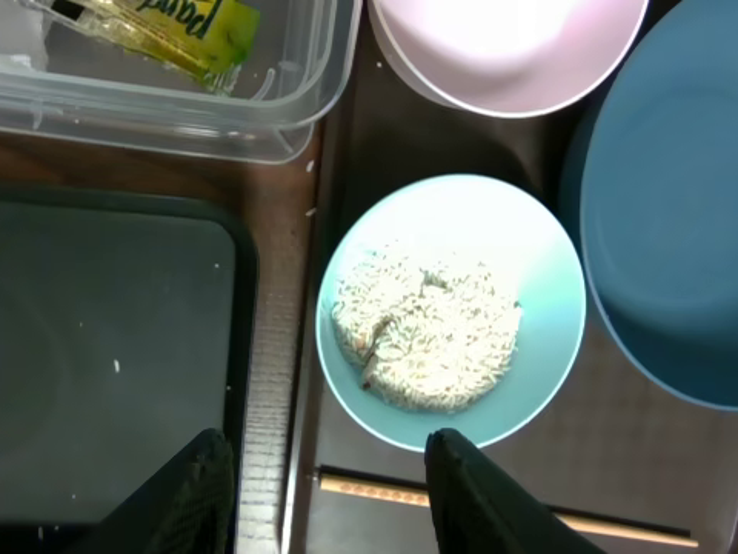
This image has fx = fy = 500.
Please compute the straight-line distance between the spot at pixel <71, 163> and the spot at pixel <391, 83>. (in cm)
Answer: roughly 15.3cm
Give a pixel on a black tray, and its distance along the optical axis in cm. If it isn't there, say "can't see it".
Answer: <16, 370>, 21.8cm
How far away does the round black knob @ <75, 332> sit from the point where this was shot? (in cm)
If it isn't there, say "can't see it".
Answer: can't see it
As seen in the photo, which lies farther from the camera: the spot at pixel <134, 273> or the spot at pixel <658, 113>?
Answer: the spot at pixel <658, 113>
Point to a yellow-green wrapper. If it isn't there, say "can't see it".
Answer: <160, 30>
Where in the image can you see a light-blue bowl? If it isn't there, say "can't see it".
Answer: <551, 254>
